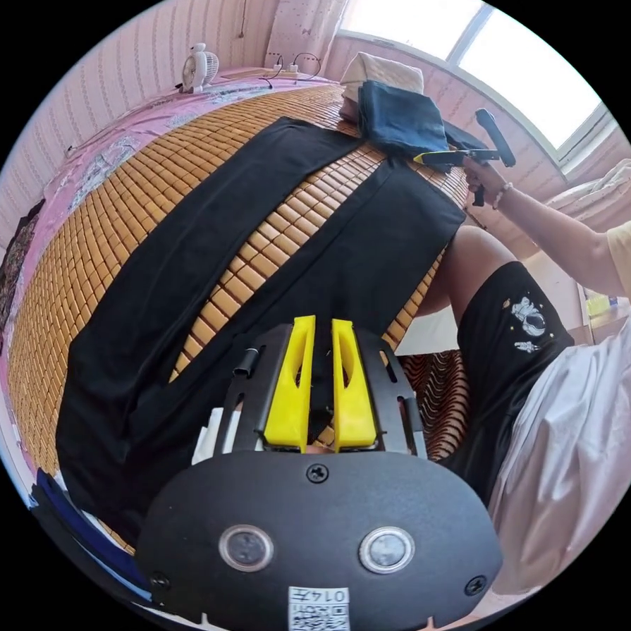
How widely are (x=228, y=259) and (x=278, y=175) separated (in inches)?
9.36

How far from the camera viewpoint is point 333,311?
30.7cm

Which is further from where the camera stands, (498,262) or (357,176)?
(357,176)

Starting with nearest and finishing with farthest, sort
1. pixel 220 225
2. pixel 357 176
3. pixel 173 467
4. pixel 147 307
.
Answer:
1. pixel 173 467
2. pixel 147 307
3. pixel 220 225
4. pixel 357 176

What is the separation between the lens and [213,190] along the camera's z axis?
0.35 metres

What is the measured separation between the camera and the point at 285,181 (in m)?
0.37

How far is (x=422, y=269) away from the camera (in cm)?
36.3

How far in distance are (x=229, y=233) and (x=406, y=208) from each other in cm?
39.6

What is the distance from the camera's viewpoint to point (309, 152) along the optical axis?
1.367 feet

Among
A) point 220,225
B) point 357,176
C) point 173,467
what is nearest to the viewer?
point 173,467

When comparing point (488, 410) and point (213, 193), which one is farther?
point (213, 193)

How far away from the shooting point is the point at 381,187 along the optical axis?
0.41 meters

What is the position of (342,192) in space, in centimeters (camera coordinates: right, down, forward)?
(5.9, -27.6, 39.1)

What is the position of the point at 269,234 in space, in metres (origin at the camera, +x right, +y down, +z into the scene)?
(-0.084, -0.146, 0.337)

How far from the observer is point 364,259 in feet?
1.12

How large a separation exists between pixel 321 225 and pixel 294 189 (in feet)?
0.37

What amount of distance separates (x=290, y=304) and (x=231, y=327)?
9.6 cm

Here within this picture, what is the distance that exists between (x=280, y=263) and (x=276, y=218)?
9.9cm

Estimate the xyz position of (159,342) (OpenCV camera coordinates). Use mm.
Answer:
(-247, 42, 256)

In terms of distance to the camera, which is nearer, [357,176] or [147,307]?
[147,307]

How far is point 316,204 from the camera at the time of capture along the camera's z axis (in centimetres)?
37.0

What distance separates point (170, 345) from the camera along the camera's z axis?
0.26 metres

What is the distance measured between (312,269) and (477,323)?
348 millimetres
